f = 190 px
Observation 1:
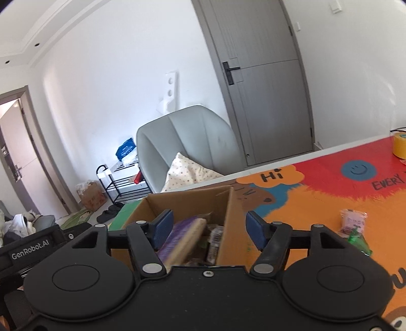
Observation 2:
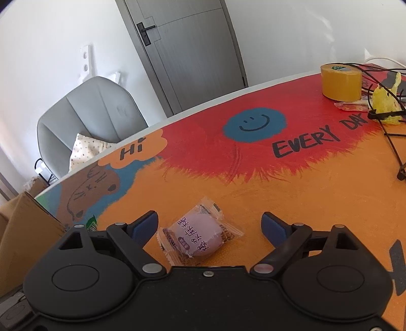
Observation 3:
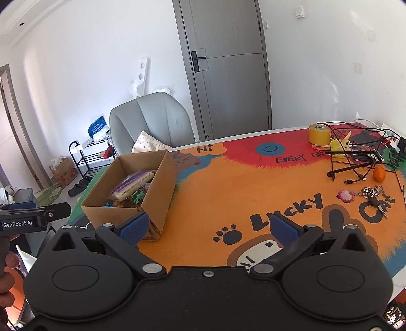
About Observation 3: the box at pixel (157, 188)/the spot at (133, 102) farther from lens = The spot at (133, 102).
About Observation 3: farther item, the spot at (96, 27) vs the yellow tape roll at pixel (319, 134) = The spot at (96, 27).
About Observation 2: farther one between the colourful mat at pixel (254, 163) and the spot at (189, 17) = The spot at (189, 17).
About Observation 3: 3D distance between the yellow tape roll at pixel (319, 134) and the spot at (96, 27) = 2.26 meters.
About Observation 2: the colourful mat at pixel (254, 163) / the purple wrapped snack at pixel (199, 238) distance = 0.11 meters.
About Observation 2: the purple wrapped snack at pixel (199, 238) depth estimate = 0.14 meters.
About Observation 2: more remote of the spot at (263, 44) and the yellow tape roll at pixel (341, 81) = The spot at (263, 44).
